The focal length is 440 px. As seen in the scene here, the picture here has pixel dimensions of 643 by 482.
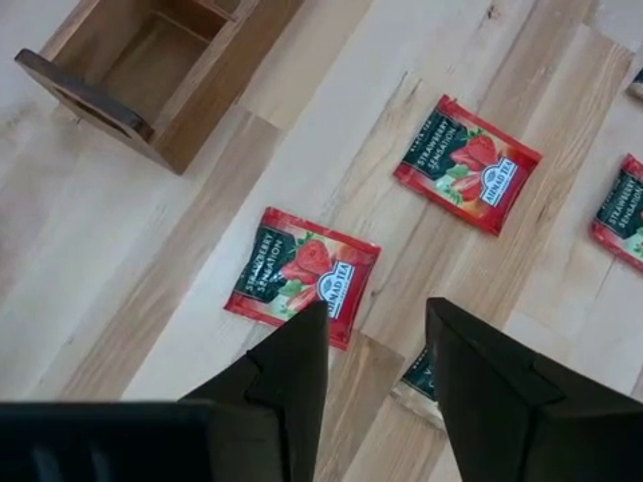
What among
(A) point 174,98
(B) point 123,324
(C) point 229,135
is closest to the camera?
(A) point 174,98

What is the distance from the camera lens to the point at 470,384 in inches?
3.00

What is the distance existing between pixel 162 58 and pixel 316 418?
260 millimetres

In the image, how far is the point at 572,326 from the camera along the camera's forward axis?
25.8 centimetres

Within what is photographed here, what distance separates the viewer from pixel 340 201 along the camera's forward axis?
10.56 inches

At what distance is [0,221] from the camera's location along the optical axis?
0.26 metres

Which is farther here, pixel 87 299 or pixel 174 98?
pixel 87 299

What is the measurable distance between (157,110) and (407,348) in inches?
8.22

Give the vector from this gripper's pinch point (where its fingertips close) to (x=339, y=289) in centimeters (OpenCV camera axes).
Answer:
(-0.4, 0.9, 14.7)

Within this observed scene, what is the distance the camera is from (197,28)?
0.880ft

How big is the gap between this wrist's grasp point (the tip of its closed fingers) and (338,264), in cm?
15.0

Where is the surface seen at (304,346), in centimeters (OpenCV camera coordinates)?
(-0.3, 1.9, 7.8)

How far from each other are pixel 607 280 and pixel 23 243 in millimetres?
355

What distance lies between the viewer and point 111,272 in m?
0.26

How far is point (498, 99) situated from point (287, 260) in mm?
175

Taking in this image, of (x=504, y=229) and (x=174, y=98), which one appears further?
(x=504, y=229)

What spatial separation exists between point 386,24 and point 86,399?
29.5 centimetres

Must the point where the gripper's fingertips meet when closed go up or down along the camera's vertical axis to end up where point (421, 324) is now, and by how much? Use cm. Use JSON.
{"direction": "down", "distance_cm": 3.0}

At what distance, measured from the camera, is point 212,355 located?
251mm

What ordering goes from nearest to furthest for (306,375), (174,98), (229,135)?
(306,375), (174,98), (229,135)

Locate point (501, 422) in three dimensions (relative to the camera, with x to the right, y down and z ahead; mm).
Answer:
(28, 28, 65)

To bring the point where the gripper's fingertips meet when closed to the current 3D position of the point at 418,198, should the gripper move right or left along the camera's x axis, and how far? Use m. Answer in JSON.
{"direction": "right", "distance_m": 0.046}

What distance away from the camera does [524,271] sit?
0.26 m

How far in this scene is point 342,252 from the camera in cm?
26.0

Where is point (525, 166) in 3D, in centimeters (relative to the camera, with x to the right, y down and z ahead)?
(13.0, -4.7, 27.1)

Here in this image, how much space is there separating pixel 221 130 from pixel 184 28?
69 millimetres

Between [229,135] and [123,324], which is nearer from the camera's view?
[123,324]
